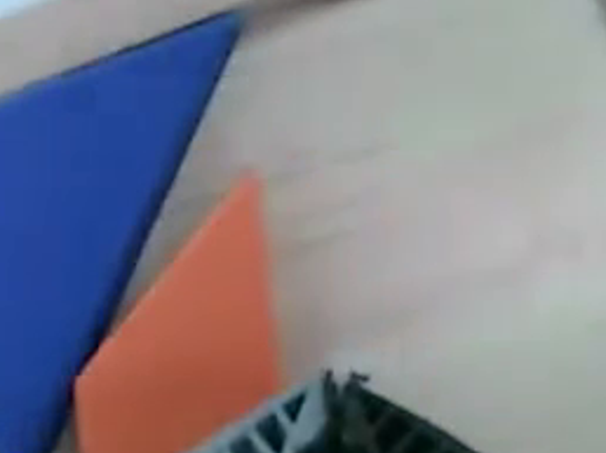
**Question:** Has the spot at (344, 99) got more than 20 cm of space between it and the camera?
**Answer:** No

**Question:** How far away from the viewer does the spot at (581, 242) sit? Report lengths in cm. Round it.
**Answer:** 14

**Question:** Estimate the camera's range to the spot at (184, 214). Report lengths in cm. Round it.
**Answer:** 15

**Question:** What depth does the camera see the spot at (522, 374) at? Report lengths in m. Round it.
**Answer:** 0.14

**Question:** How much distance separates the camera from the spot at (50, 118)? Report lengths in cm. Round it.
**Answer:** 14

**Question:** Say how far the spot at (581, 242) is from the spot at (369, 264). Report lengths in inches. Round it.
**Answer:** 1

